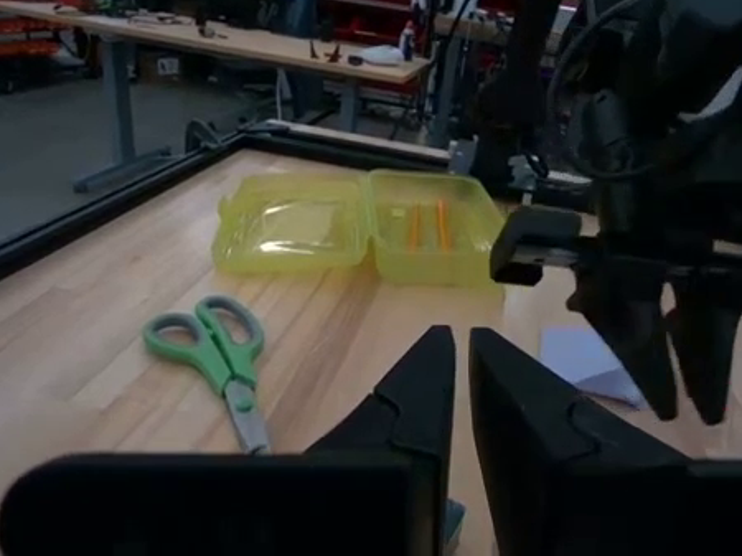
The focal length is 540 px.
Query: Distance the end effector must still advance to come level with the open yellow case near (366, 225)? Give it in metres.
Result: It's 0.426 metres.
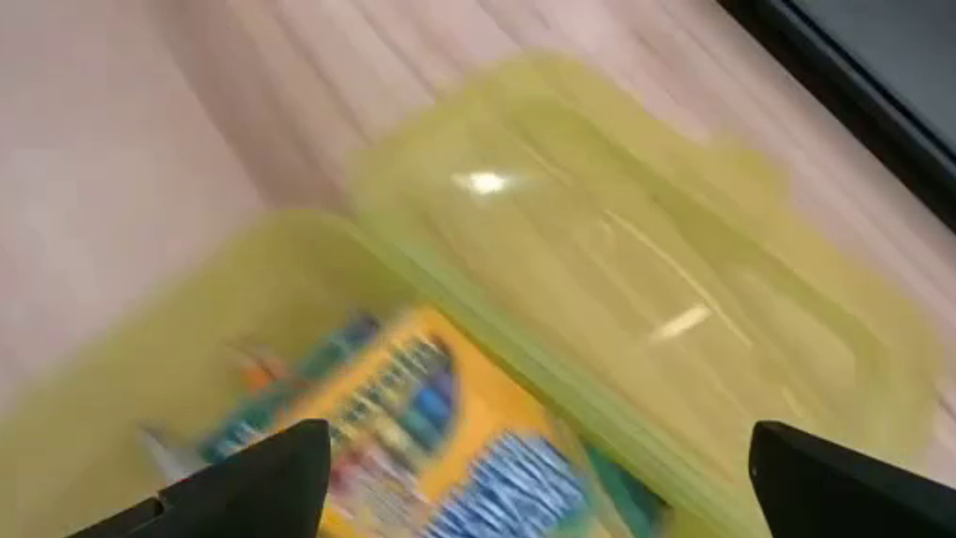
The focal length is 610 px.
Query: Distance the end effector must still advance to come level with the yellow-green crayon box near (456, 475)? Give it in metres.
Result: It's 0.049 metres.
